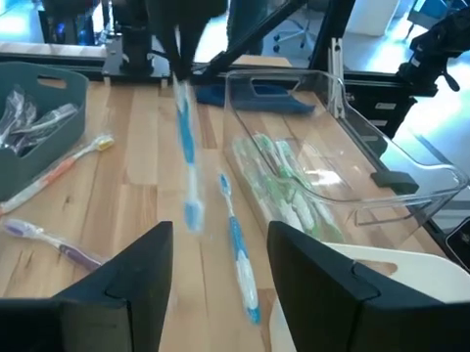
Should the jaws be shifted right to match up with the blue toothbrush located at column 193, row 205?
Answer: no
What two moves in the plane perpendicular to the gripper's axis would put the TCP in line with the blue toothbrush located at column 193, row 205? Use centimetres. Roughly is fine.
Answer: 2cm to the left / 10cm down
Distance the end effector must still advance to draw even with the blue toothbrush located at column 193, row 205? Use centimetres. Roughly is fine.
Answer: 25cm
